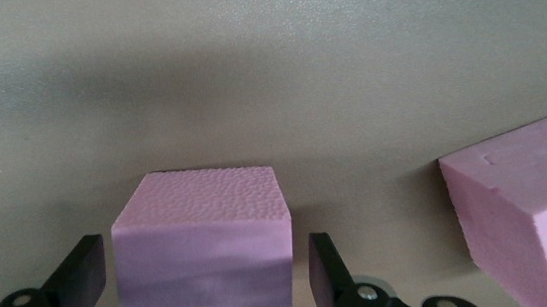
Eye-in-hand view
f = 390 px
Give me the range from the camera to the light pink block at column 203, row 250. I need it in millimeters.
Maybe 126 millimetres.
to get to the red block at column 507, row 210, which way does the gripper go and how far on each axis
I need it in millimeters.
Head 110 millimetres right, 24 millimetres up and 25 millimetres back.
